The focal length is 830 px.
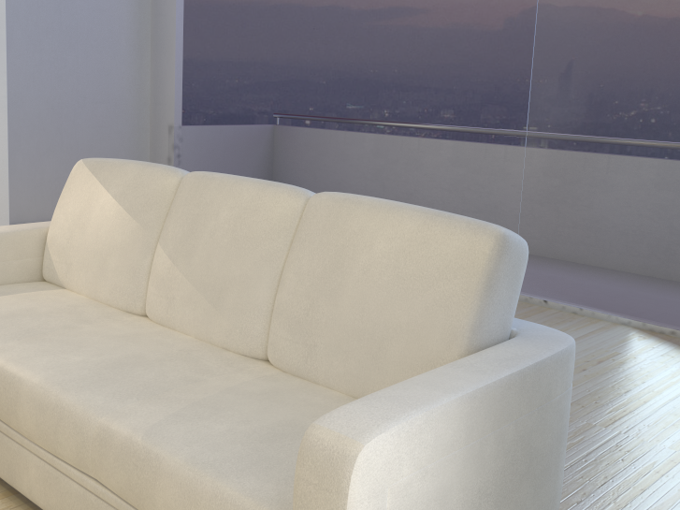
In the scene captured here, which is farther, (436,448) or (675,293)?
(675,293)

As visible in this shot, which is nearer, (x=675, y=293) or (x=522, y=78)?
(x=675, y=293)

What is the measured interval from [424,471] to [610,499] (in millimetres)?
1148

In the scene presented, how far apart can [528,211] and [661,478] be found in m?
2.21

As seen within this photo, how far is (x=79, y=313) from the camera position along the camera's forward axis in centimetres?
267

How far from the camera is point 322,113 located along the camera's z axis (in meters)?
9.88

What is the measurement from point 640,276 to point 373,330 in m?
2.65

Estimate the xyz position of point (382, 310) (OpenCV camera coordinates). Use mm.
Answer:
(102, 135, 2057)

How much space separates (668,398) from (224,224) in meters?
1.94

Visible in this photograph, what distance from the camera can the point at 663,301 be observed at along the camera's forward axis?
4.23 metres

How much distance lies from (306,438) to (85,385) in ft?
2.74

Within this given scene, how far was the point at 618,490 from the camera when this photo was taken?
254 centimetres

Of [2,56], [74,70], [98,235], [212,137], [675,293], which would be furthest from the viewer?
[212,137]

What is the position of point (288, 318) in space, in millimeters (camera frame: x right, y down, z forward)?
(-140, 172, 2253)

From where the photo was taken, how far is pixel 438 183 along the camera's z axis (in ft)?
20.8

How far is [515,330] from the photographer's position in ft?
6.83

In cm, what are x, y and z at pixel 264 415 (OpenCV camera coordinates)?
(-18, 37, 193)

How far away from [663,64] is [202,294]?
275cm

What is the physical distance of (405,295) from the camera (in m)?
2.03

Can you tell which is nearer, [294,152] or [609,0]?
[609,0]

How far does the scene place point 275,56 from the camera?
9752 millimetres

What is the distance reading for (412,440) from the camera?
152cm

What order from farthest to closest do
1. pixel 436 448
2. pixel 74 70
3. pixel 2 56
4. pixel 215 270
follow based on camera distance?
pixel 74 70 > pixel 2 56 > pixel 215 270 > pixel 436 448
